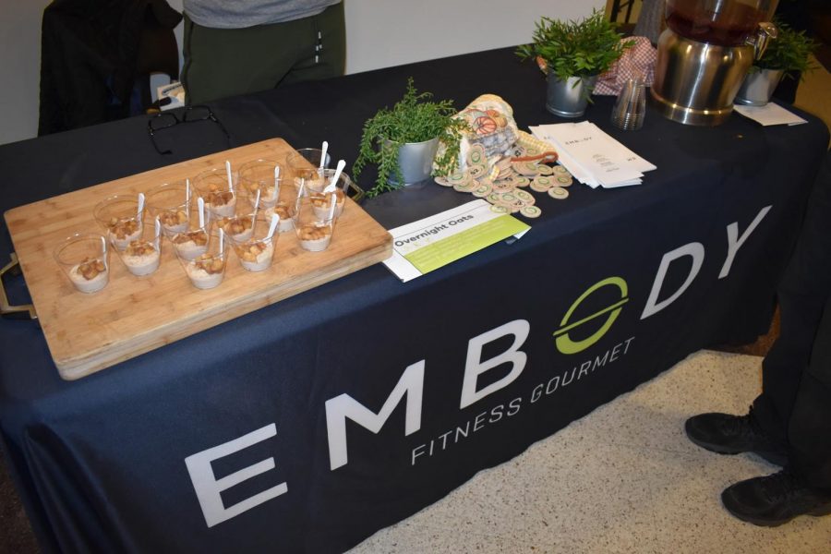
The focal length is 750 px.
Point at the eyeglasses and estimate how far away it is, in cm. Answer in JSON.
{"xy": [186, 118], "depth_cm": 152.1}
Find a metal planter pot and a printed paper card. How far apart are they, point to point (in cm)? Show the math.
Metal planter pot: at (415, 161), depth ≈ 131.9 cm
Printed paper card: at (449, 238), depth ≈ 124.1 cm
Difference across the image ≈ 15.0 cm
Depth difference = 131.9 − 124.1 = 7.8 cm
Straight-line distance = √(difference across the image² + depth difference²) = √(15.0² + 7.8²) = 16.9 cm
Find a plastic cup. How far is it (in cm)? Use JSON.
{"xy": [84, 261], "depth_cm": 108.1}
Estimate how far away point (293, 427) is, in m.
1.211
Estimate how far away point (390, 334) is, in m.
1.216
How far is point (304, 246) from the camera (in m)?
1.155
